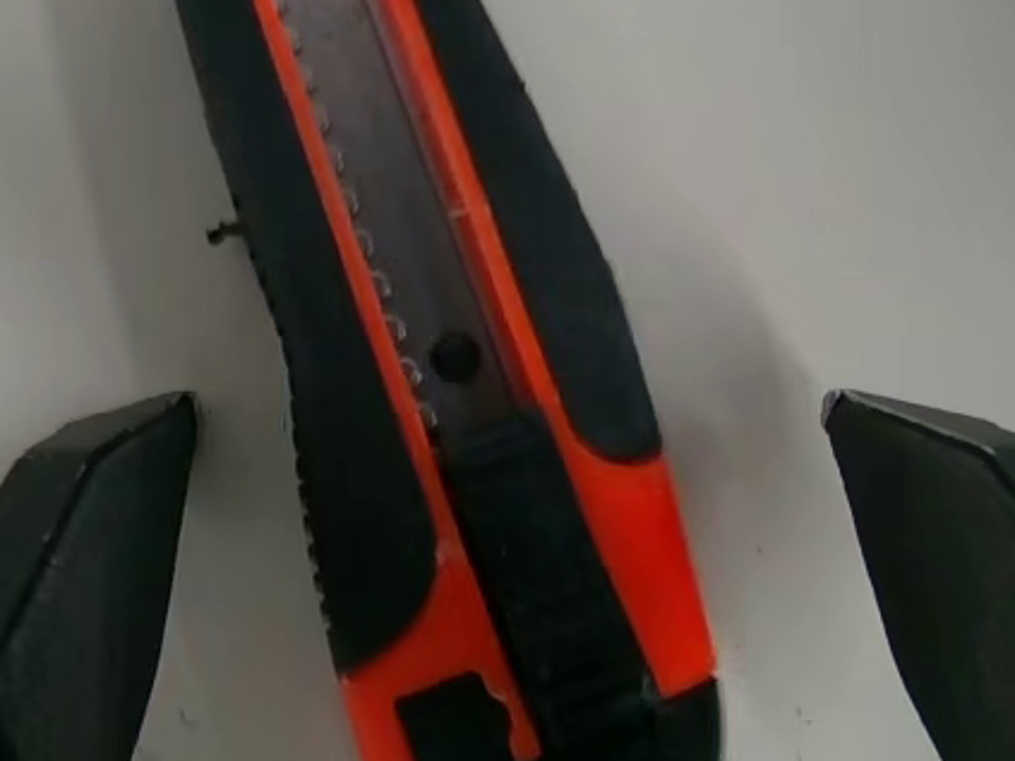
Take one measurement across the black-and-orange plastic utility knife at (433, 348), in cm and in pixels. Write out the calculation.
Real size ≈ 3.4 cm
Edge pixels: (289, 384), (622, 302)
Apparent size = √((622 − 289)² + (384 − 302)²) = 343 px
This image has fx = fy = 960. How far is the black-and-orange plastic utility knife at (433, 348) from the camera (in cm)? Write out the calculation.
Depth = focal length × real size / apparent size = 960 × 3.4 / 343 = 9.5 cm
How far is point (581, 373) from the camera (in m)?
0.093
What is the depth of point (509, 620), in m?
0.088
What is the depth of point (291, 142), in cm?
9.4
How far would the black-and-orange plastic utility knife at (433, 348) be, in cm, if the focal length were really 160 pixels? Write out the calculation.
Depth = focal length × real size / apparent size = 160 × 3.4 / 343 = 1.6 cm
